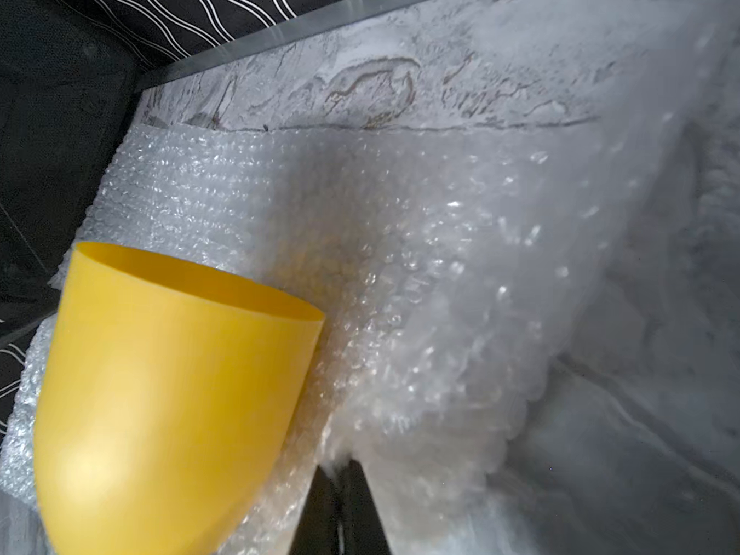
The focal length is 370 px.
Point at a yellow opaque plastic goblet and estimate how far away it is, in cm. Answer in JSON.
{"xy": [170, 408], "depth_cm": 9.7}
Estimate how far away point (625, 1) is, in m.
0.107
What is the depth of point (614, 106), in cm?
10.2
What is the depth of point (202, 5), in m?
0.266
